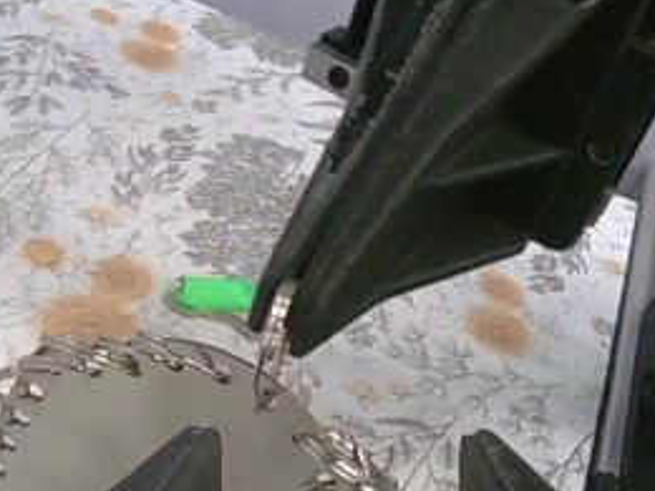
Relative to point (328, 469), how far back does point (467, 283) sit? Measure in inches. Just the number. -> 15.3
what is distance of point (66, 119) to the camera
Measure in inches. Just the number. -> 22.4
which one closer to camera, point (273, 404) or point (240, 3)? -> point (273, 404)
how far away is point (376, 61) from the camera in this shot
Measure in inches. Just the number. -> 6.8
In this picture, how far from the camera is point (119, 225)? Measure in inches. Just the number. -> 19.9
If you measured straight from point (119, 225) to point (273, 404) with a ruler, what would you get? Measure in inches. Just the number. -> 13.9
